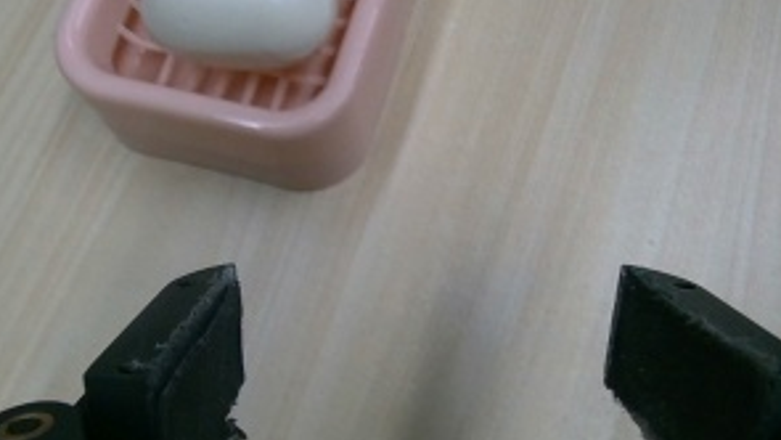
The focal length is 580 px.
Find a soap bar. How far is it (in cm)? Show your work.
Pixel: (236, 3)
Endpoints: (141, 9), (334, 9)
Size in pixels = 334 - 141 = 193 px
True size ≈ 4.8 cm
Depth = focal length × true size / size in pixels = 580 × 4.8 / 193 = 14.4 cm
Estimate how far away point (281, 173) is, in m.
0.164
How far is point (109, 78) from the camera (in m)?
0.150
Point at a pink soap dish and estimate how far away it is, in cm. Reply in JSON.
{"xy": [276, 128], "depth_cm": 14.4}
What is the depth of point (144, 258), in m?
0.170
